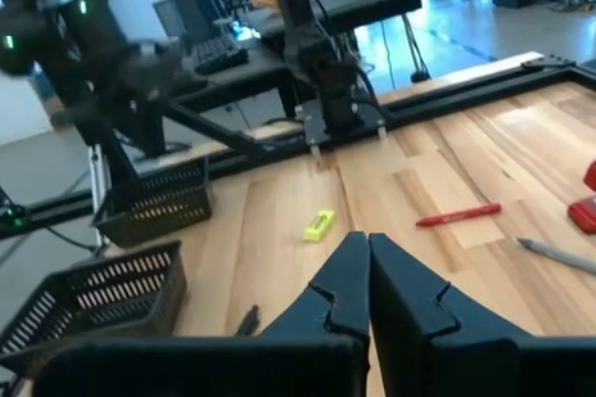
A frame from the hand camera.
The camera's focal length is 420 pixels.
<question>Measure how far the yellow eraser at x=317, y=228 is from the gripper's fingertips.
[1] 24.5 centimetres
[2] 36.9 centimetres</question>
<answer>2</answer>
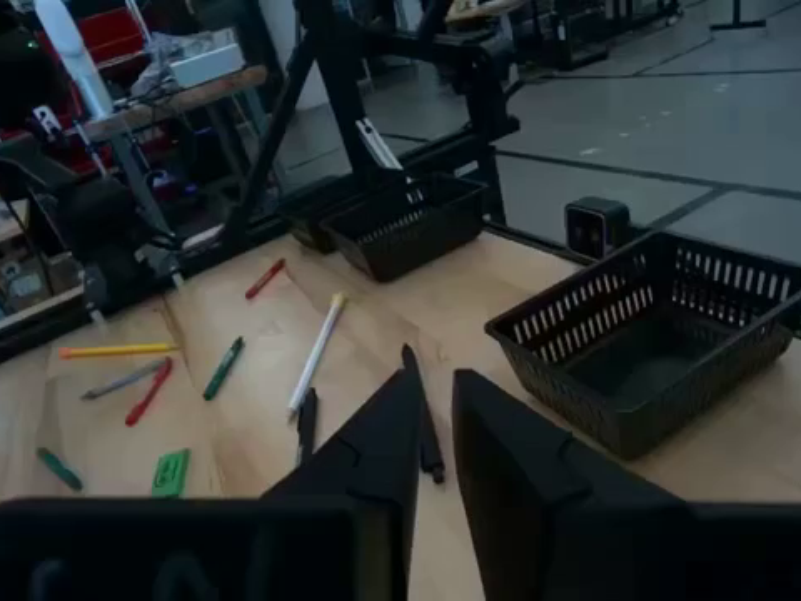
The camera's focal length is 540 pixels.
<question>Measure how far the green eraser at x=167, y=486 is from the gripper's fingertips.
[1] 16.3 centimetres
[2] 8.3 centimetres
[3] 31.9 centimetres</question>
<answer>3</answer>
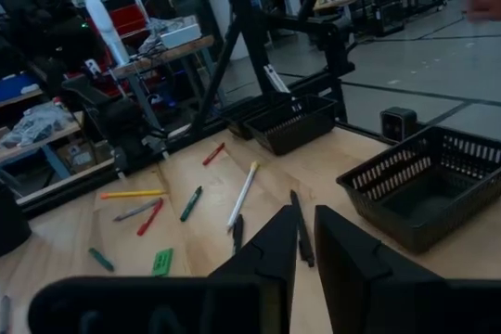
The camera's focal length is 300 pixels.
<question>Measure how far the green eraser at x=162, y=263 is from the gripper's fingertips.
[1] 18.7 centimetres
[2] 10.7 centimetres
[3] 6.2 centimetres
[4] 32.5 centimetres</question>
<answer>4</answer>
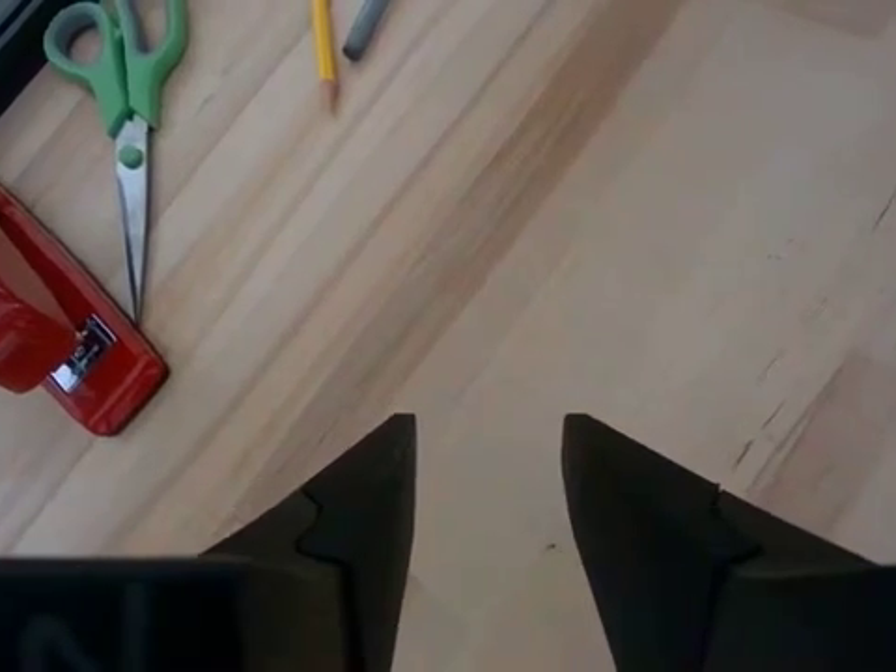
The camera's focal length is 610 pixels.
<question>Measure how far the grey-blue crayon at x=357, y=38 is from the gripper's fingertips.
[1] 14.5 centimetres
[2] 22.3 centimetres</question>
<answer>2</answer>
